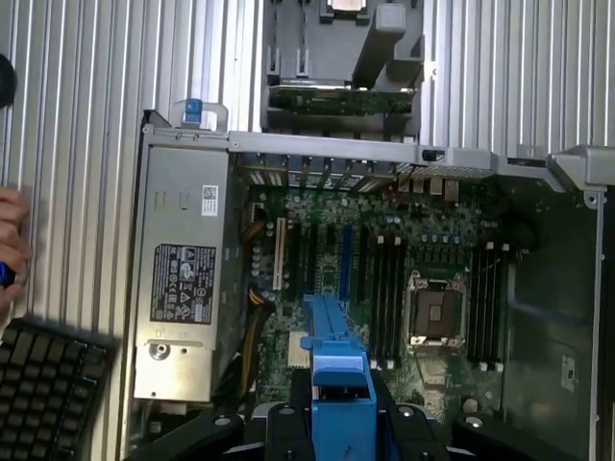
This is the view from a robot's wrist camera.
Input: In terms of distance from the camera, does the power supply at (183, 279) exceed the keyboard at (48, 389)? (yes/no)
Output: no
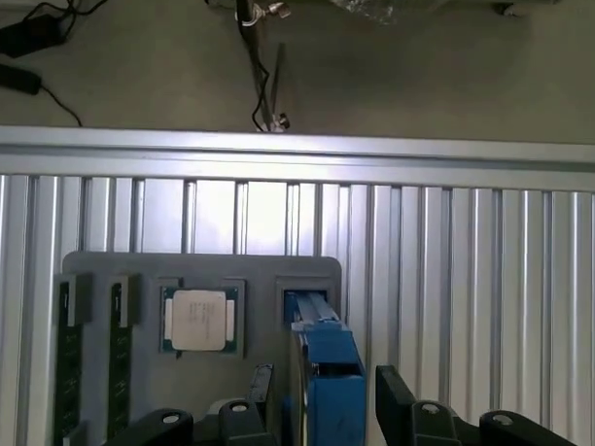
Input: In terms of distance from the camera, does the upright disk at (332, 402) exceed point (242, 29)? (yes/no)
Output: no
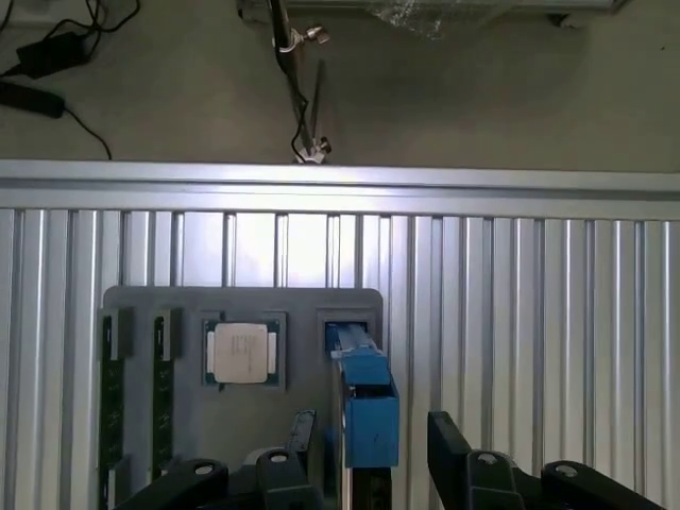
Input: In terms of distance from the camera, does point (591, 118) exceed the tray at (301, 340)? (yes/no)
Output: yes
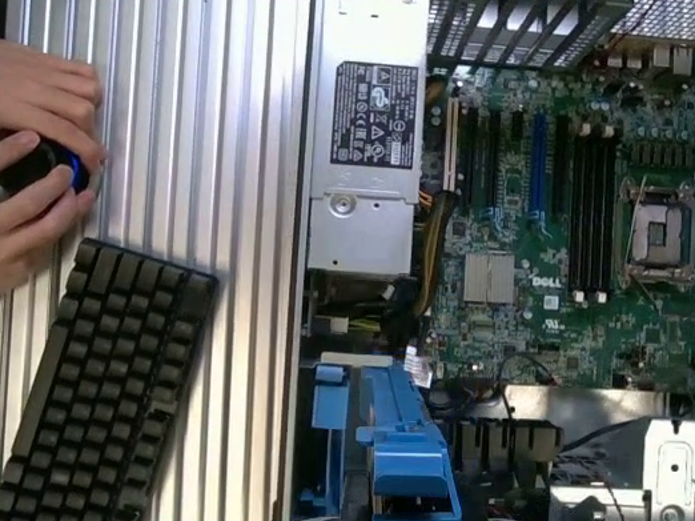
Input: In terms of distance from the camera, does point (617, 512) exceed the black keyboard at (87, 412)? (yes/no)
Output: no
